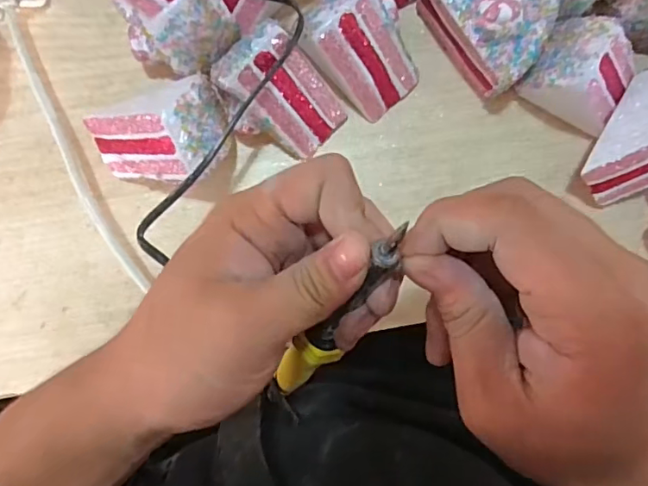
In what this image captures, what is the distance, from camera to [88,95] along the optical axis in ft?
1.295

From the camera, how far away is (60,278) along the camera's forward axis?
1.301ft

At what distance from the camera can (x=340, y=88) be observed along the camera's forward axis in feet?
1.229

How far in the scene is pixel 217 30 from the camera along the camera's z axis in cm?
36.0

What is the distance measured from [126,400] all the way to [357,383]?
22.0 cm

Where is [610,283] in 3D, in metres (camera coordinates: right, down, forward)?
(0.087, 0.012, 0.164)

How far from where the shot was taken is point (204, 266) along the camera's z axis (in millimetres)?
202

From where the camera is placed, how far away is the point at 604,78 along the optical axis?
354 mm

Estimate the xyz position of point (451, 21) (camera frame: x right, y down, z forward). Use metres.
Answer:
(0.086, -0.150, 0.361)

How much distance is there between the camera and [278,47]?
339 millimetres

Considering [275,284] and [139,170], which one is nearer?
[275,284]

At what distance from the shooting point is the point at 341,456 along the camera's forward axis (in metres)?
0.322

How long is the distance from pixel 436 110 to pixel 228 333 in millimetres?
281

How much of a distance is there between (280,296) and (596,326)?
0.338ft

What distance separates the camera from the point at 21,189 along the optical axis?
39.5 centimetres

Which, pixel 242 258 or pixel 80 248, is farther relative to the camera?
pixel 80 248

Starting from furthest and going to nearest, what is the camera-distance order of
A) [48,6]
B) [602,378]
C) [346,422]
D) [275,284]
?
[48,6] → [346,422] → [275,284] → [602,378]

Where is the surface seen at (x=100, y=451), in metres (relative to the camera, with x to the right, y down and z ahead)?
(-0.087, 0.081, 0.217)

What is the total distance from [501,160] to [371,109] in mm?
108

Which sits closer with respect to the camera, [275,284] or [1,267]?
[275,284]

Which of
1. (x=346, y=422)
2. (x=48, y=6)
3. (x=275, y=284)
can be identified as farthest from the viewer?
(x=48, y=6)

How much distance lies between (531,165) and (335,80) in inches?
6.43

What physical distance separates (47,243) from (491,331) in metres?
0.331
